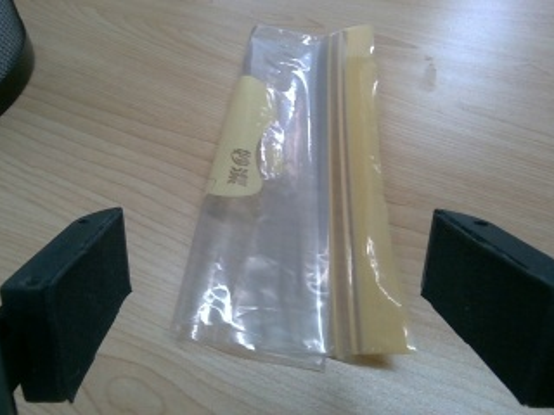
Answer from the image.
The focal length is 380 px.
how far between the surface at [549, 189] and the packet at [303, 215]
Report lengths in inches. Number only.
5.2
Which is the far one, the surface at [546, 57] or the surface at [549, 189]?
surface at [546, 57]
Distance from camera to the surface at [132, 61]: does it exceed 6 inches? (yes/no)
Yes
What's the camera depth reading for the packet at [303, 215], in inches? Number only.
7.4
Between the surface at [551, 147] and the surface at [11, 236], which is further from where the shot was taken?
surface at [551, 147]
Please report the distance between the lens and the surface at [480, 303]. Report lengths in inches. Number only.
3.3
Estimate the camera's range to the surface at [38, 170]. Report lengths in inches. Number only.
8.0
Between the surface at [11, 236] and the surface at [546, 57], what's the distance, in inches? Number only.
14.2
